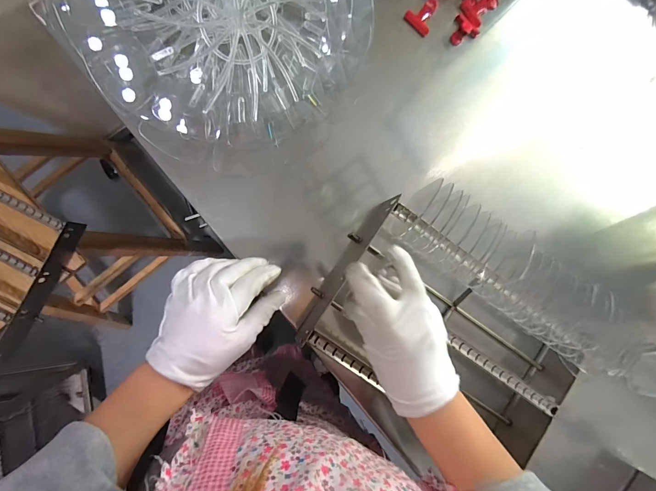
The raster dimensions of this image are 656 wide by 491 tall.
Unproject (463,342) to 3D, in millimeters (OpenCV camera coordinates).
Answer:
(155, 113, 412)

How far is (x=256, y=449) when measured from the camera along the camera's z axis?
24.3 cm

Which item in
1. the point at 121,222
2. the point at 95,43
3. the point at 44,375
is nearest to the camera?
the point at 95,43

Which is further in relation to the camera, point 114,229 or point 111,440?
point 114,229

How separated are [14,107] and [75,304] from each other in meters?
0.453

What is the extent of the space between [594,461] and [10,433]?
1.218m

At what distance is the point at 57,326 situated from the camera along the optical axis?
1.019m

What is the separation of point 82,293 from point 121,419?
0.660m

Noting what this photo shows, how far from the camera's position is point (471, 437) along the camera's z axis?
12.13 inches

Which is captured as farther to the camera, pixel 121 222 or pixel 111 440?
pixel 121 222

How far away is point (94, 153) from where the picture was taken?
36.76 inches

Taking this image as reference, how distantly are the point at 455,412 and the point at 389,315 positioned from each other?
0.108 m

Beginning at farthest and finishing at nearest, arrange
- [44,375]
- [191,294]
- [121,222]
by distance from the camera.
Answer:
[121,222], [44,375], [191,294]

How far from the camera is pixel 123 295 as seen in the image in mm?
950

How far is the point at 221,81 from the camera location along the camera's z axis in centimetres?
39.3

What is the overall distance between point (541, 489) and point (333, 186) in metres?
0.740

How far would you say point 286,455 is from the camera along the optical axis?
238mm

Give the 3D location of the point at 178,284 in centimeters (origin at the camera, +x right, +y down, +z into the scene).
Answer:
(-14.2, 3.7, 32.0)

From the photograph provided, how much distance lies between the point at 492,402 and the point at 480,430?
31.9 cm

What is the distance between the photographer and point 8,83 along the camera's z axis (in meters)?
0.671

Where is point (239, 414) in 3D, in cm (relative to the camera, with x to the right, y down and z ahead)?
(-11.2, 21.4, 42.8)

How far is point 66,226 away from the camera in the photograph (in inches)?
19.61

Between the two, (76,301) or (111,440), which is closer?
(111,440)
